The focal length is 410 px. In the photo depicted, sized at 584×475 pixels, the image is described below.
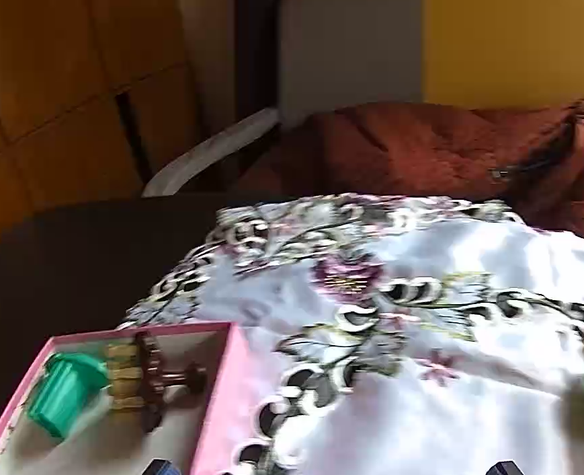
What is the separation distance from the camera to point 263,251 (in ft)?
1.33

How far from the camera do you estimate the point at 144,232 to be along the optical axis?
0.52 meters

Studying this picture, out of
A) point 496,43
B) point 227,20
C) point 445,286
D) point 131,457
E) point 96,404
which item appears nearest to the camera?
point 131,457

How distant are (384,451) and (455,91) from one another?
2.651 ft

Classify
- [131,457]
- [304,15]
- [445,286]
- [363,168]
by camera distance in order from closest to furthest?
[131,457], [445,286], [363,168], [304,15]

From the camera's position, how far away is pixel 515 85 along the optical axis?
0.74 metres

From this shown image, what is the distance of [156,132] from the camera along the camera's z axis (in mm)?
1315

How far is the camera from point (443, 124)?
28.49 inches

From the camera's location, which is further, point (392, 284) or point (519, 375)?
point (392, 284)

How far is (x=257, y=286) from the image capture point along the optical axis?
0.35 metres

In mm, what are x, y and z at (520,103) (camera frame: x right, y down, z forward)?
(454, -310, 741)

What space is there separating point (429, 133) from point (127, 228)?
0.53 metres

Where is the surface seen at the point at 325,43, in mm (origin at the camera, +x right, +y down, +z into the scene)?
(68, -483, 935)

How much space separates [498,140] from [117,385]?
639 mm

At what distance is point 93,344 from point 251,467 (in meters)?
0.18

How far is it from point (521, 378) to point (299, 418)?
145 mm

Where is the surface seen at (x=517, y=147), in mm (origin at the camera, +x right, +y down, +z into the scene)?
(342, -161, 574)

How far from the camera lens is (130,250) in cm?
48.5

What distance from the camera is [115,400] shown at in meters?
0.22

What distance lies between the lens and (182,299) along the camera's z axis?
14.35 inches

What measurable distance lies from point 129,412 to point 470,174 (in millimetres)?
533

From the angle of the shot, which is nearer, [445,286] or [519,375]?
[519,375]

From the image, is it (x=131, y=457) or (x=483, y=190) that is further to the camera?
(x=483, y=190)
